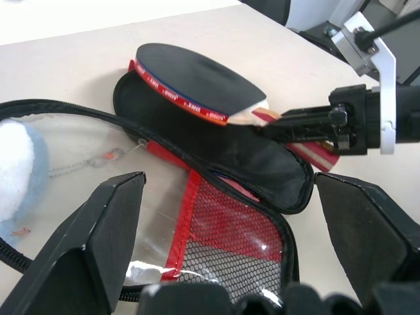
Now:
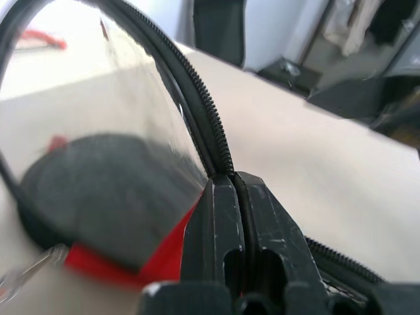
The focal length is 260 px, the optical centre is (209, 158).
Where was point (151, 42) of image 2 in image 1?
moved
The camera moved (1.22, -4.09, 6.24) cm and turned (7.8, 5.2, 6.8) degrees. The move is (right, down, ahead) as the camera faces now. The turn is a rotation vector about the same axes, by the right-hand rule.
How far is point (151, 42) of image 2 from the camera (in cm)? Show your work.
Match in image 1: it moved, so can't triangulate
Estimated depth ≈ 9.0 cm
